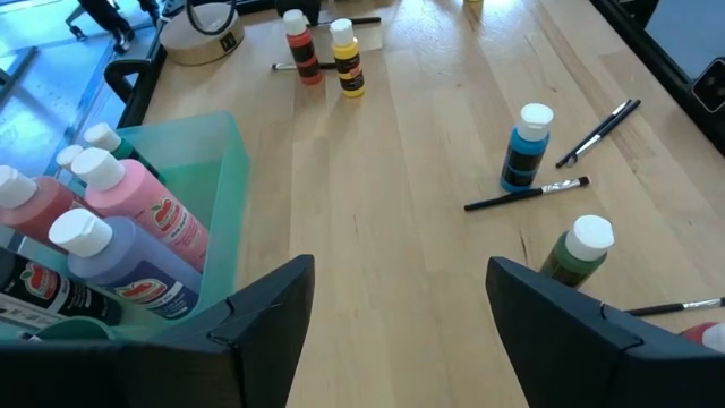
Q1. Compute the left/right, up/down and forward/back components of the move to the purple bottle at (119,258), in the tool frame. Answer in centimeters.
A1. Left by 18cm, then down by 7cm, then forward by 13cm.

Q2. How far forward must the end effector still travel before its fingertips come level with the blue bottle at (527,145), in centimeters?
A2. ~24cm.

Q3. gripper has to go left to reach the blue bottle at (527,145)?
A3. Nope.

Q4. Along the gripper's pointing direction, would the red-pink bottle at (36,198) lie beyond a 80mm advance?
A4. Yep.

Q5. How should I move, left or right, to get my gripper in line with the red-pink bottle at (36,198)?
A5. Left.

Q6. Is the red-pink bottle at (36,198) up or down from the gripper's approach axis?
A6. Down.

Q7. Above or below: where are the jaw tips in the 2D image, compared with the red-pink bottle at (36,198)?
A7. Below.

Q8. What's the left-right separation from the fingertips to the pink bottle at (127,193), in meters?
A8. Left by 0.20m.

